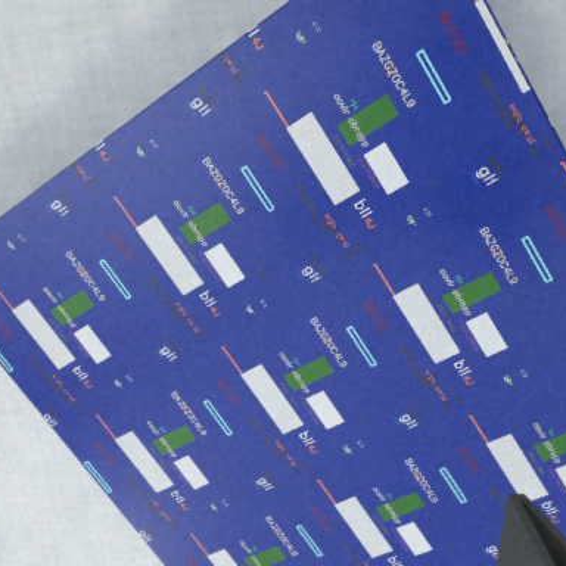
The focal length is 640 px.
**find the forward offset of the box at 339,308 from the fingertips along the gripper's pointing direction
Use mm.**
roughly 91 mm

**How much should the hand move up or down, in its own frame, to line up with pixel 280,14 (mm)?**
84 mm up

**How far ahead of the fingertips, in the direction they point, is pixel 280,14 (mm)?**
roughly 95 mm

